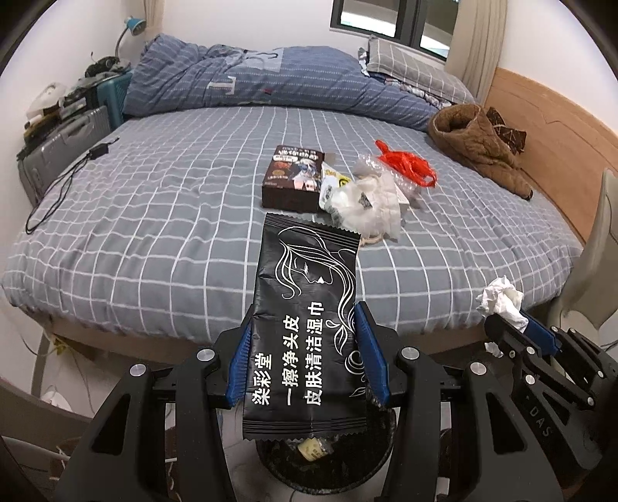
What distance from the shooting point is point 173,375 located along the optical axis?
0.214 feet

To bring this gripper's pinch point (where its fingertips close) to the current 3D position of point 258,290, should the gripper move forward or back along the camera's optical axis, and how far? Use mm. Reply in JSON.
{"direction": "back", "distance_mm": 22}

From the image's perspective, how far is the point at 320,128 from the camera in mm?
720

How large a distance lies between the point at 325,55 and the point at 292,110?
0.333 meters

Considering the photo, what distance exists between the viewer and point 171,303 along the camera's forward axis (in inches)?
9.97

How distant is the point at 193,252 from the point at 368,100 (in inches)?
37.91

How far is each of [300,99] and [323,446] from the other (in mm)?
1209

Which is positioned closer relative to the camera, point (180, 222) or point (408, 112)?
point (180, 222)

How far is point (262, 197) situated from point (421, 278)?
0.265 meters

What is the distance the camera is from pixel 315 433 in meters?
0.079

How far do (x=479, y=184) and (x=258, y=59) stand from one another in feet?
3.281

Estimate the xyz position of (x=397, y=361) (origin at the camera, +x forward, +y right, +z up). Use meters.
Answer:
(0.073, 0.032, -0.038)

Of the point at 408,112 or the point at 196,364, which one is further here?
the point at 408,112

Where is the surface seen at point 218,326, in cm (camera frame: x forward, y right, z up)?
(26.1, -10.5, -8.7)

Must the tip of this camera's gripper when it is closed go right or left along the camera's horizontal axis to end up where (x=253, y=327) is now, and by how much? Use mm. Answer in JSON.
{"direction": "left", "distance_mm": 23}

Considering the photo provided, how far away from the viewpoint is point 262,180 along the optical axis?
42.2 centimetres

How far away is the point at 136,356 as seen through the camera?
15.65 inches

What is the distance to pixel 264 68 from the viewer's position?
2.471 feet

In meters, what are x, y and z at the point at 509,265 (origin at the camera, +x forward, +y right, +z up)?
(0.348, 0.406, -0.025)

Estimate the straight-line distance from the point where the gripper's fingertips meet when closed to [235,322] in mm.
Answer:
163

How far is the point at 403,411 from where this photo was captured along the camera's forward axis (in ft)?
0.176

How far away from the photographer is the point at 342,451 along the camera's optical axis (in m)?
0.450

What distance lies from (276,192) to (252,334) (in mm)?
286

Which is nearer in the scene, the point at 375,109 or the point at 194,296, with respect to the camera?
the point at 194,296

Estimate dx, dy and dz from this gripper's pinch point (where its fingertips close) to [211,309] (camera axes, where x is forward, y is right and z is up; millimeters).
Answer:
(129, -112, -31)

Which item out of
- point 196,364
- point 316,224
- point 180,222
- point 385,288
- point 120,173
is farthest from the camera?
point 120,173

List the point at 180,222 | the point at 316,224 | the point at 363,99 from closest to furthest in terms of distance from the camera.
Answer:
the point at 316,224 < the point at 180,222 < the point at 363,99
